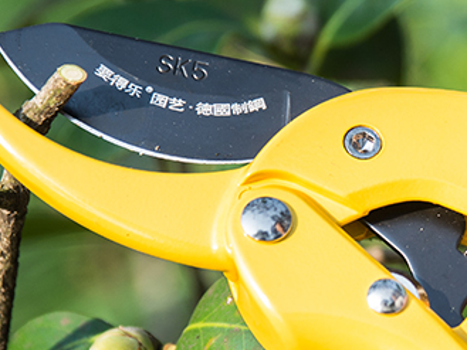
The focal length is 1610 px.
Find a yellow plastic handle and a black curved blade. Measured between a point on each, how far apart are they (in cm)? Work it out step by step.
Yellow plastic handle: pixel (338, 284), depth ~ 28.4 cm
Black curved blade: pixel (165, 91), depth ~ 29.2 cm
Offset in the image plane ~ 4.7 cm
Depth offset = 29.2 - 28.4 = 0.8 cm
Distance = sqrt(offset in the image plane**2 + depth offset**2) = sqrt(4.7**2 + 0.8**2) = 4.8 cm
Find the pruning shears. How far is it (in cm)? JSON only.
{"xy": [447, 258], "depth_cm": 29.9}
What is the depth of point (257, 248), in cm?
28.3
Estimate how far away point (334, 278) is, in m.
0.284
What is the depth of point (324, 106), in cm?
29.7
